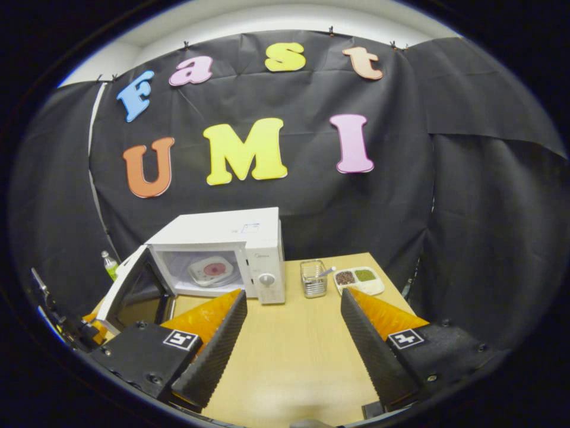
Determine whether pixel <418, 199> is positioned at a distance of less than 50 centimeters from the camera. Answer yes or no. No
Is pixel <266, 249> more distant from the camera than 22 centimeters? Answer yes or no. Yes
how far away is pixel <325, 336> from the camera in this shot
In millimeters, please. 374 millimeters
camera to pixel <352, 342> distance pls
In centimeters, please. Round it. 34 centimeters
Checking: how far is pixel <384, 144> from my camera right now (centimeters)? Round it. 72 centimeters
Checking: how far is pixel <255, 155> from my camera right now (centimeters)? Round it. 76 centimeters
